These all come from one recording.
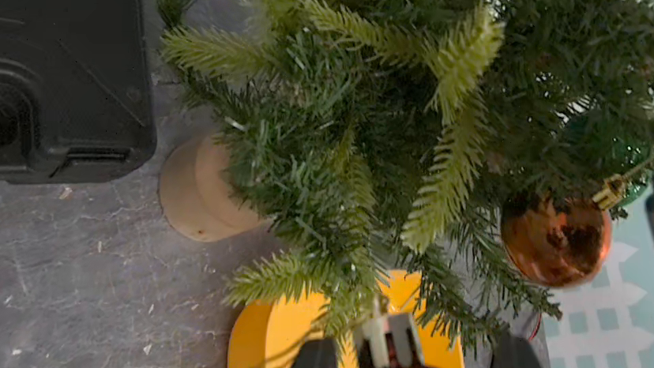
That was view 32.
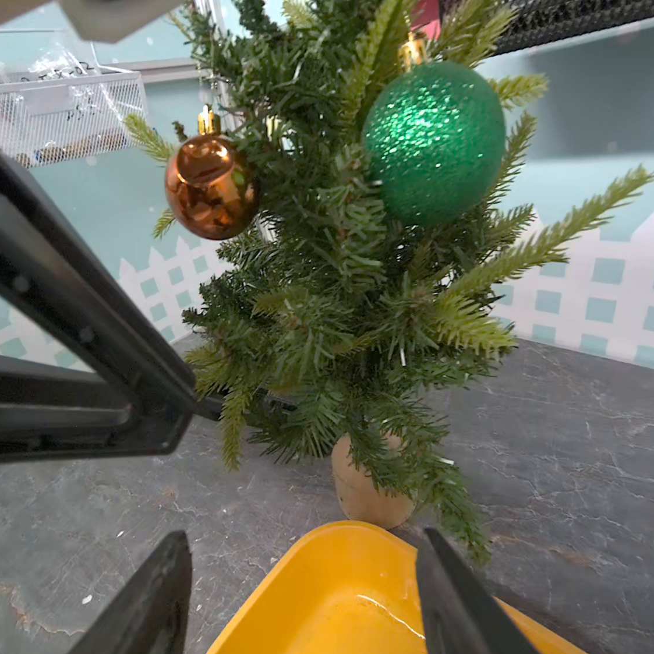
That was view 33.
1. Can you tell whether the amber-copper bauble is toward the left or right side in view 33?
Left
